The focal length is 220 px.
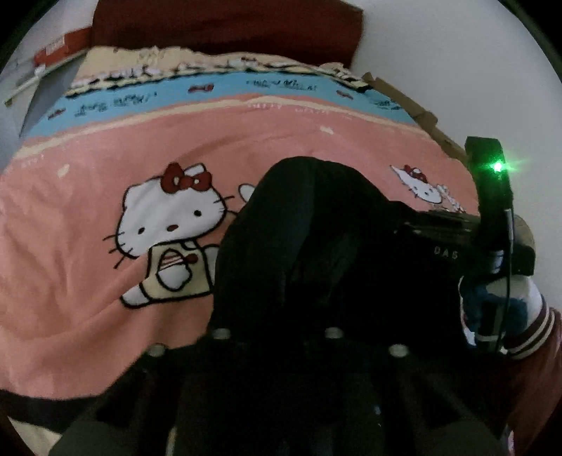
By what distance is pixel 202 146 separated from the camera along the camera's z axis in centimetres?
31.3

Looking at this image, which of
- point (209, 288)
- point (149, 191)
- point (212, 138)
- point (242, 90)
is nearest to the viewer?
point (209, 288)

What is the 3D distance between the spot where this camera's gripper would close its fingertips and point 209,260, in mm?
104

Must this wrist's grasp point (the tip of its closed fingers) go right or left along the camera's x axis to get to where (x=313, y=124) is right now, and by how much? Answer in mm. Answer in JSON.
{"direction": "right", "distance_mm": 82}

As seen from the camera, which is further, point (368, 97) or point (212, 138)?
point (368, 97)

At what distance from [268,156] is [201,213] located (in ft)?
0.517

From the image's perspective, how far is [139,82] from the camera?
0.451m

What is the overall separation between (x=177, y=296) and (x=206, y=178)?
0.547 ft

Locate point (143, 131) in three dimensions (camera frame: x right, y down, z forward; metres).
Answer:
(-0.255, -0.198, 0.313)

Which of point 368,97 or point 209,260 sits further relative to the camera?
point 368,97

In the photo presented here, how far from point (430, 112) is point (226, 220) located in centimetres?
105.6

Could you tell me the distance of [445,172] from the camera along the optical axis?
552mm

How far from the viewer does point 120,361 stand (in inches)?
4.65

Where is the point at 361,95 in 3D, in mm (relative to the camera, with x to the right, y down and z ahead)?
(380, -642, 779)

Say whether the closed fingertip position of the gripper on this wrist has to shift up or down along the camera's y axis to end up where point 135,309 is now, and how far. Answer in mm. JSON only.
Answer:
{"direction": "down", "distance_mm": 28}

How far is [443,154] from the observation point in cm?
62.4

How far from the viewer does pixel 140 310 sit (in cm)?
15.0

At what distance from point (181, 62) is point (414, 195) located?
921 mm

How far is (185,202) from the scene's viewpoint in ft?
0.796

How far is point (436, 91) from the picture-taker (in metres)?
0.619

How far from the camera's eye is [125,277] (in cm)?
16.3

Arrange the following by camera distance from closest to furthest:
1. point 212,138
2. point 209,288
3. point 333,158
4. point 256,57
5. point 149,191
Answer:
1. point 209,288
2. point 149,191
3. point 212,138
4. point 333,158
5. point 256,57

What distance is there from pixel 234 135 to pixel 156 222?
0.721 ft

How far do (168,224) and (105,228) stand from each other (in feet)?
0.267

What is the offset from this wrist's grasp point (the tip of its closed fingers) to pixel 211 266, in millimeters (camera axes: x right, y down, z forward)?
(-66, -4, 75)

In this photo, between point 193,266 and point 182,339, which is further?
point 193,266

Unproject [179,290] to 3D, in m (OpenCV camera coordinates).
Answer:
(-0.089, 0.049, 0.176)
